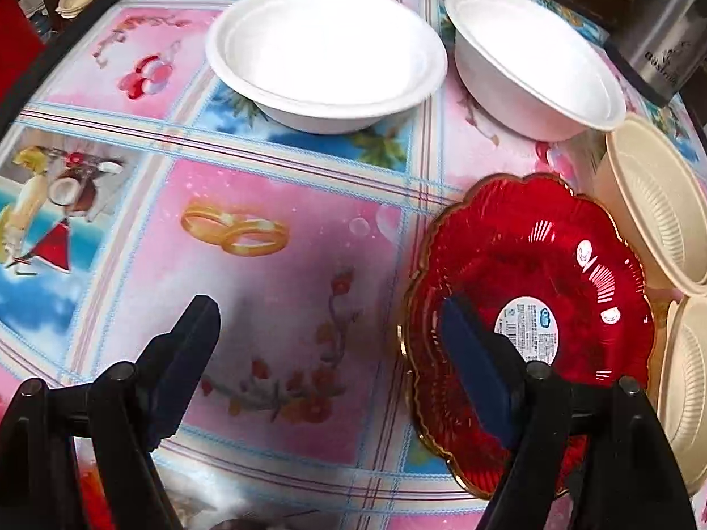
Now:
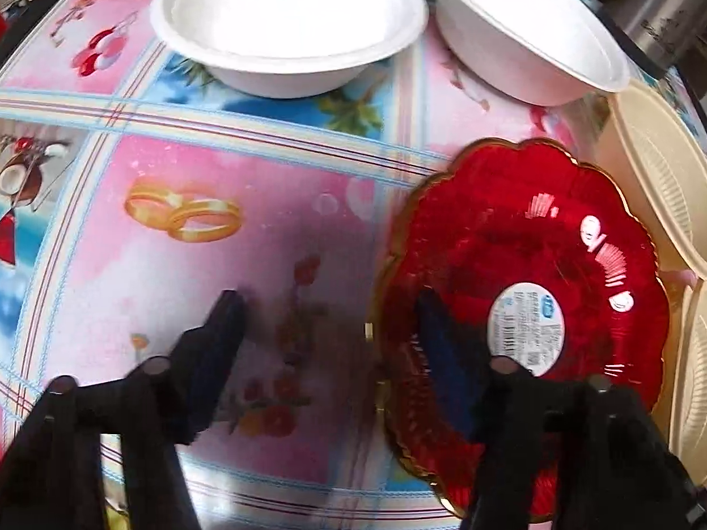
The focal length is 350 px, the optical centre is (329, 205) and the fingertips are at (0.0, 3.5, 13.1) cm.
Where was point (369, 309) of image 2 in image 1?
[397, 316]
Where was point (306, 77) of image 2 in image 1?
[343, 120]
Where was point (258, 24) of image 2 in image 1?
[296, 63]
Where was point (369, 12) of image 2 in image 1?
[396, 58]
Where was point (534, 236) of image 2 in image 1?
[535, 257]
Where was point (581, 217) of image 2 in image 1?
[577, 242]
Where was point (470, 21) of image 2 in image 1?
[483, 66]
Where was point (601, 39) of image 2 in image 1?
[603, 76]
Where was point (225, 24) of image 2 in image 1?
[267, 64]
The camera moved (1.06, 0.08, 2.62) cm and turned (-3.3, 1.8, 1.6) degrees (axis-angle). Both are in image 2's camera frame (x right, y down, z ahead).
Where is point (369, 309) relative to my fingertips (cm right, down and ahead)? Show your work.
In image 1: (397, 316)
Lens distortion: too large to triangulate
Estimated depth ≈ 12.8 cm
Right of the camera = (x − centre x) × depth ÷ focal length = (369 − 329) × 12.8 ÷ 350 = 1.5 cm
Down from the camera = (y − centre y) × depth ÷ focal length = (309 − 205) × 12.8 ÷ 350 = 3.8 cm
From the fingertips = (right, down, depth) − fingertips = (1.5, 3.8, 12.8) − (0.0, 3.5, 13.1) = (1.5, 0.3, -0.3) cm
Would the fingertips close on that exact spot? yes
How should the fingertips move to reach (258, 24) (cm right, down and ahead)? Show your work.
In image 1: (296, 63)
Lens distortion: too large to triangulate
Estimated depth ≈ 17.5 cm
Right of the camera ≈ -4.0 cm
Down from the camera ≈ -10.2 cm
From the fingertips = (right, down, depth) − fingertips = (-4.0, -10.2, 17.5) − (0.0, 3.5, 13.1) = (-4.0, -13.7, 4.4) cm
Would the fingertips close on that exact spot? no
